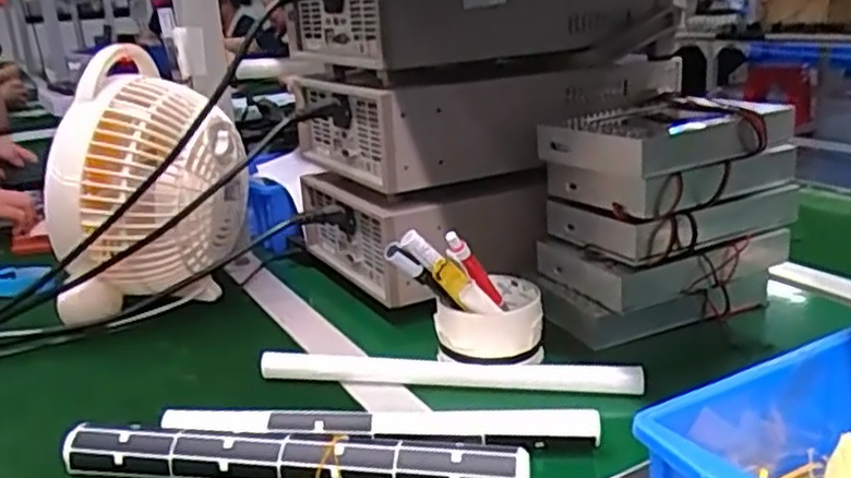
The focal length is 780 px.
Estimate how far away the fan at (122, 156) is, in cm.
71.9
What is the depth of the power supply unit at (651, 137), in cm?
68.6
